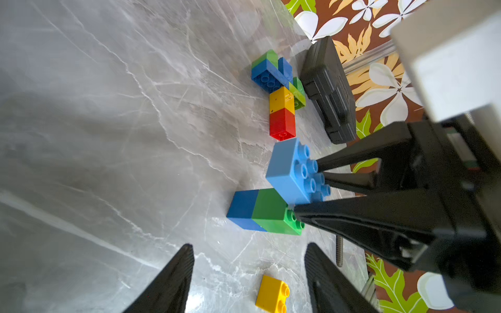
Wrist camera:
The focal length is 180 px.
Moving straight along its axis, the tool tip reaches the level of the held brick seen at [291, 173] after 32 millimetres.
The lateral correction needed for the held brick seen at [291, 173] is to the right.
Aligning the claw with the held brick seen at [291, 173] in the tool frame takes 27 millimetres to the right and 28 millimetres up.
